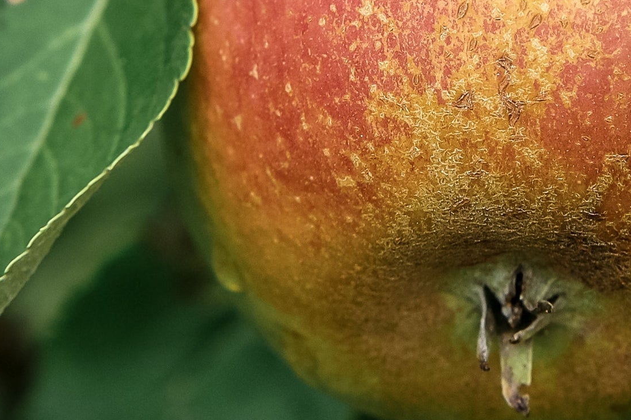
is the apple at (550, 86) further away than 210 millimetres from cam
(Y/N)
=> N.
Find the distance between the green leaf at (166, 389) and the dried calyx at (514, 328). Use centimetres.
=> Straight line: 7.5 centimetres.
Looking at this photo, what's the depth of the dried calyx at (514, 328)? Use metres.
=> That's 0.171 metres.
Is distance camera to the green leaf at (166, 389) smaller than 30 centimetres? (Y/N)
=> Y.
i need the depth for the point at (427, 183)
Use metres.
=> 0.163 metres from the camera.
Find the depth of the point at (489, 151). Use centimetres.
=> The depth is 16.1 centimetres.
